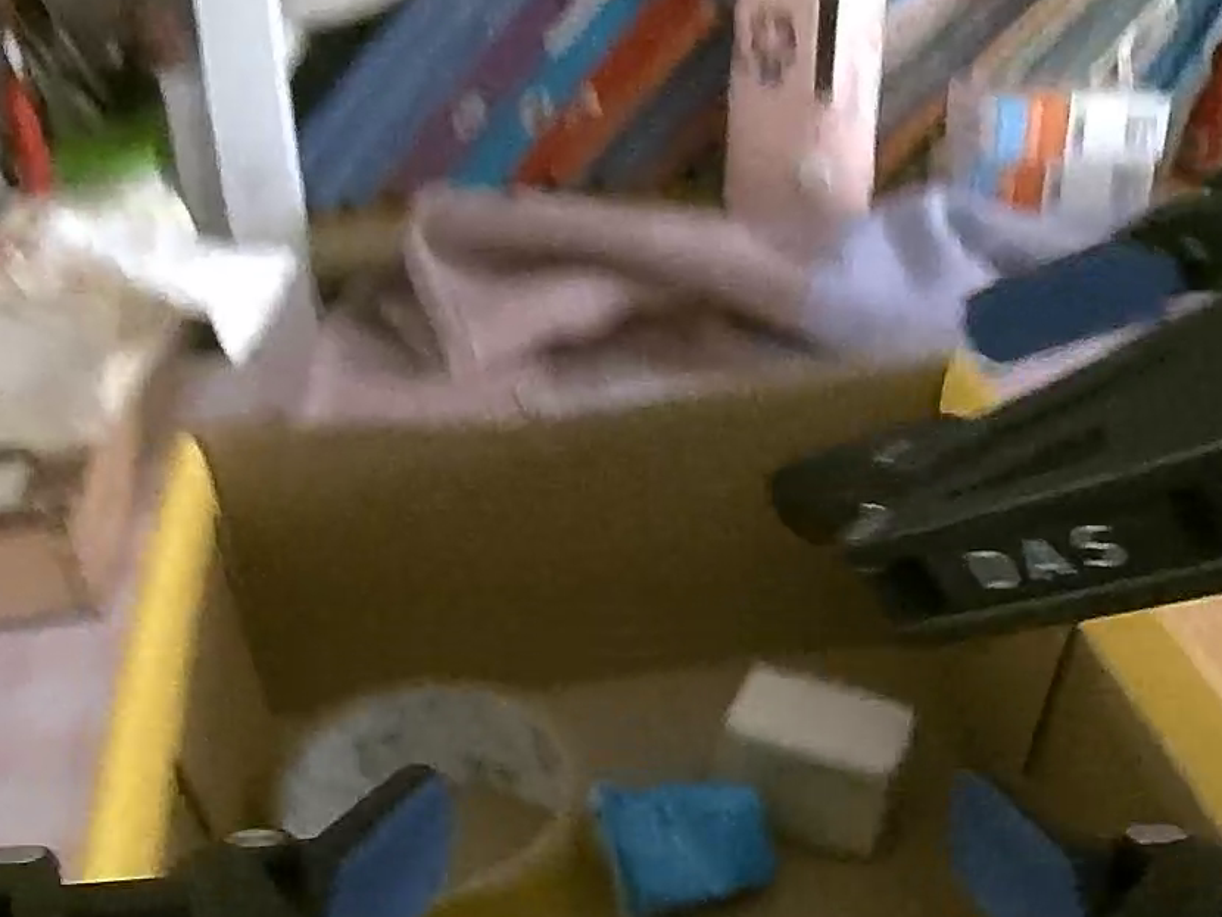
> Looking at the small blue block located at (686, 847), how wide is it?
Best guess: 0.046 m.
> The cardboard box located at (613, 567) and the small blue block located at (686, 847): which one is nearer to the camera?
The small blue block, by the look of it.
> For the log: distance between the cardboard box located at (613, 567) and the small blue block located at (686, 847)?
They're about 0.095 m apart.
